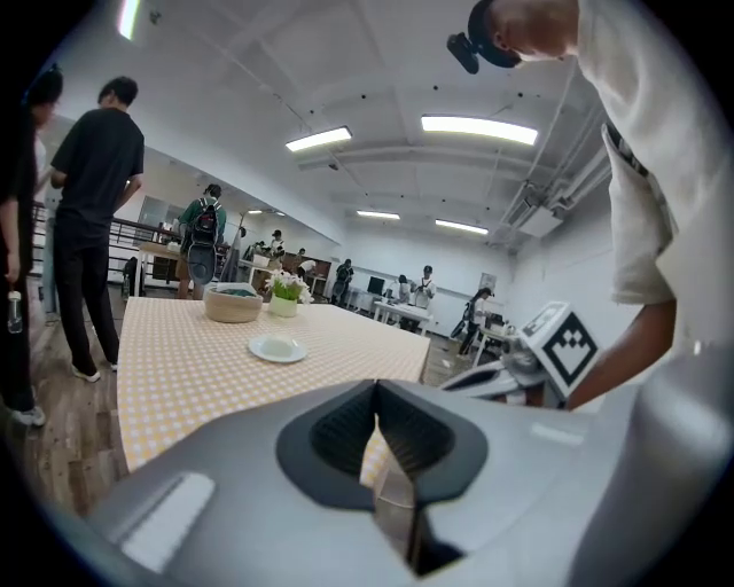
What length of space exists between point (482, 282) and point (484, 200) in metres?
2.364

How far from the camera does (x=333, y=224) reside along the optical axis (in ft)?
17.610

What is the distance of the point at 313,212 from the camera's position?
14.852ft

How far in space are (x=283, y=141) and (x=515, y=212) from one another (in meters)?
4.875

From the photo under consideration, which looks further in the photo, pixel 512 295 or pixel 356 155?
pixel 512 295

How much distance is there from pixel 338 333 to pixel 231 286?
0.457m

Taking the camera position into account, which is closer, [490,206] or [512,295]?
[490,206]

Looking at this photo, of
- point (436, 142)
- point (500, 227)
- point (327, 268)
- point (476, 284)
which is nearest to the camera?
point (436, 142)

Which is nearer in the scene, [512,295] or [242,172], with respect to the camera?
[242,172]

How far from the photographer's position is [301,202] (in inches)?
159.66

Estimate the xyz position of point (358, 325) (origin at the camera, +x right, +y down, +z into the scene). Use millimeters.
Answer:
(-68, 177, 979)

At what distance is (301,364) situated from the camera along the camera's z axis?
0.399m

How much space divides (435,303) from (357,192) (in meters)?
3.916

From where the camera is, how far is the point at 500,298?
171.19 inches

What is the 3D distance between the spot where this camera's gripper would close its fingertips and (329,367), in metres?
0.363

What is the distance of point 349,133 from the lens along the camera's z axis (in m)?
1.783

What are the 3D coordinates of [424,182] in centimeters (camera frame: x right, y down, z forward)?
(119.4, -244.0, 331.7)

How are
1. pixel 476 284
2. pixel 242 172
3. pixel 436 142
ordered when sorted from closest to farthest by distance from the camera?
pixel 436 142 → pixel 242 172 → pixel 476 284

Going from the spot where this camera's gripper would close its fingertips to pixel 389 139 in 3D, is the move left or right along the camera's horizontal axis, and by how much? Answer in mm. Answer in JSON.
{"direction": "right", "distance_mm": 333}

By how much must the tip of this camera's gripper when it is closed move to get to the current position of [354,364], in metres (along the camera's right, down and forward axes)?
(-0.053, 0.152, 0.376)

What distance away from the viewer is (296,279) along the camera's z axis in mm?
757

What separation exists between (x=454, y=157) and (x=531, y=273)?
304.8 centimetres

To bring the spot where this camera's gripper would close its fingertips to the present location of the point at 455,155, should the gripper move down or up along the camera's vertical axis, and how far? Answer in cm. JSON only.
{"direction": "up", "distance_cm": 242.5}

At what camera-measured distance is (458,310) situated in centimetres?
478.3

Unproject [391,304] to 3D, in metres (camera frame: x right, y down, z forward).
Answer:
(0.343, 0.164, 2.752)

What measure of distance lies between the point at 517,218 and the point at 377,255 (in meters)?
3.918

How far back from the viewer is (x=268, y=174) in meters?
3.020
